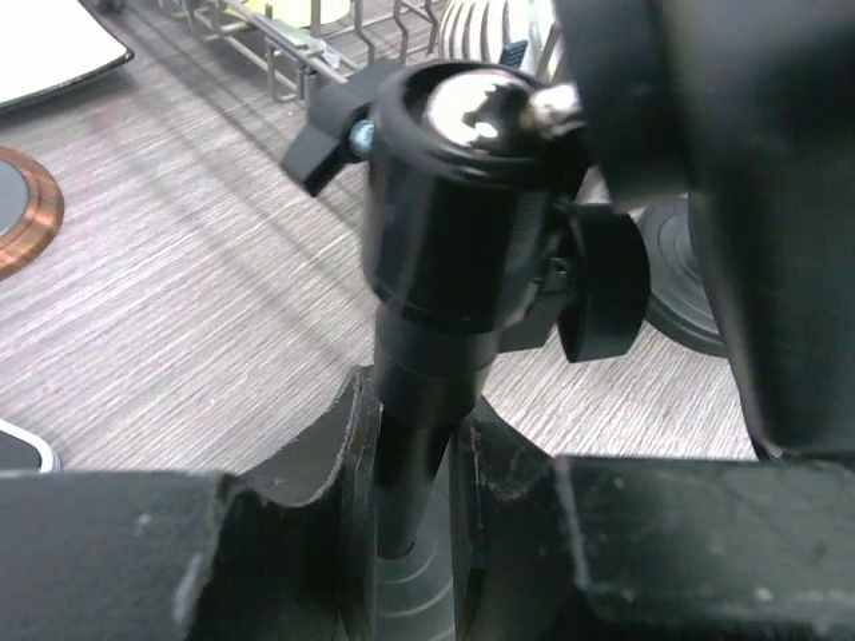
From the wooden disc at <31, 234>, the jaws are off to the right as seen in the photo.
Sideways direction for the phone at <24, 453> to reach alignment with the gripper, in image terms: right.
